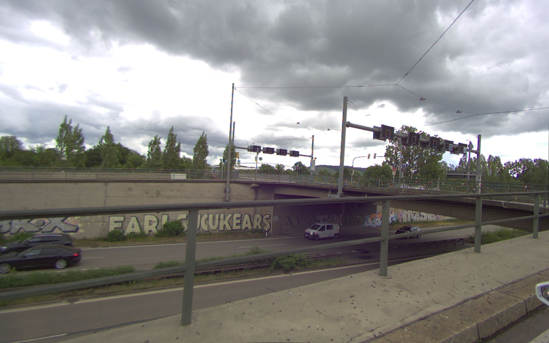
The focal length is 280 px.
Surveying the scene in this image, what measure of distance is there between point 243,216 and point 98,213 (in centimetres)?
1601

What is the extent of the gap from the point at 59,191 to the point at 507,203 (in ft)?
115

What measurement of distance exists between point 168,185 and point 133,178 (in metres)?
3.67

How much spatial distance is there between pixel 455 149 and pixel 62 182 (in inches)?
1716

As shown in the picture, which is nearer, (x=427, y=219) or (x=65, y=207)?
(x=65, y=207)

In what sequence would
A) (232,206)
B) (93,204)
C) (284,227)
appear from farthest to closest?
(284,227), (232,206), (93,204)

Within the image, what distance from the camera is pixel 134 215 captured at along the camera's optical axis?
30.2 meters

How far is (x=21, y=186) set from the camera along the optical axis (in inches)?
1006

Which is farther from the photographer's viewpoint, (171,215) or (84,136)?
(84,136)

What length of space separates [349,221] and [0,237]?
4228cm

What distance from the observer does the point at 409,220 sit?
5466 cm

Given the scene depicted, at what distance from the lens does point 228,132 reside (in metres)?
35.1

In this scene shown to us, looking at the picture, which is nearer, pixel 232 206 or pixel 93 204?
pixel 93 204

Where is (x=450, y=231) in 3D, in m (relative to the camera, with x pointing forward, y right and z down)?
(45.26, 27.96, 9.03)

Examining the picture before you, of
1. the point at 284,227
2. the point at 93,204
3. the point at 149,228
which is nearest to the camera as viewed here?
the point at 93,204

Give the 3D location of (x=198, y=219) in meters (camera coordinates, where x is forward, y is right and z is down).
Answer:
(33.62, -9.33, 5.32)

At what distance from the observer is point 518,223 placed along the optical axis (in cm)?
1559

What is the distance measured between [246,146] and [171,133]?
14109mm

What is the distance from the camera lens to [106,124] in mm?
40064

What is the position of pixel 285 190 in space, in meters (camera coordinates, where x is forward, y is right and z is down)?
(35.64, 1.14, 2.10)

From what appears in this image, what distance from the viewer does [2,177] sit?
24.8m

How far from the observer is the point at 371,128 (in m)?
27.0

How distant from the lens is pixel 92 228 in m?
28.3
